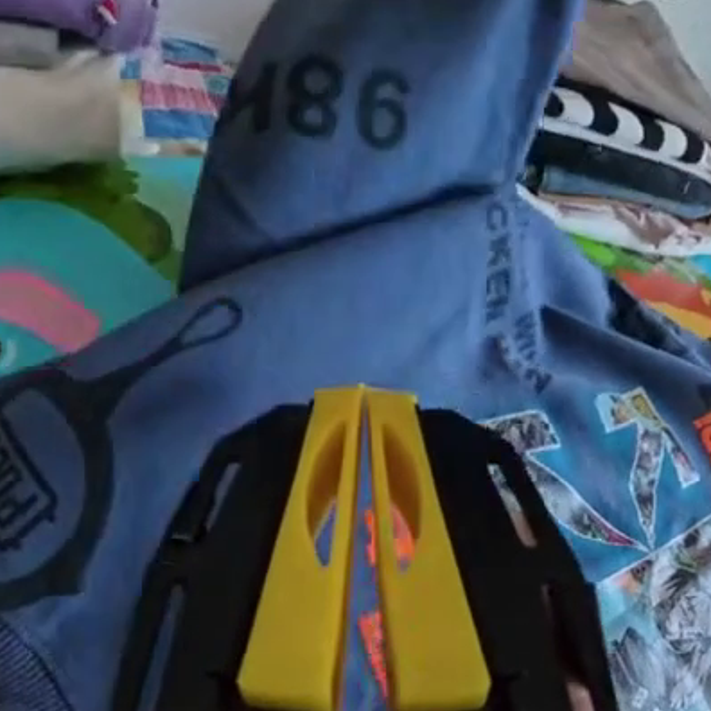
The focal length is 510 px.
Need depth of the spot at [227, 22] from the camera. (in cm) 61.5 cm.
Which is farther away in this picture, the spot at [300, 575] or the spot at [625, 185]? The spot at [625, 185].
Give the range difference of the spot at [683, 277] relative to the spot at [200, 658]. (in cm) 56.0 cm.
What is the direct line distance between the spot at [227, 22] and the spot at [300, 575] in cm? 75.8 cm.
